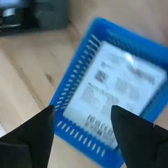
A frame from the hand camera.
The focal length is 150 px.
<question>The blue basket located at <124, 84>: left or right of the hand?</question>
<answer>right</answer>
<question>The blue basket located at <124, 84>: still ahead of the fingertips after they advance 5 inches in the direction they face?</question>
<answer>no</answer>
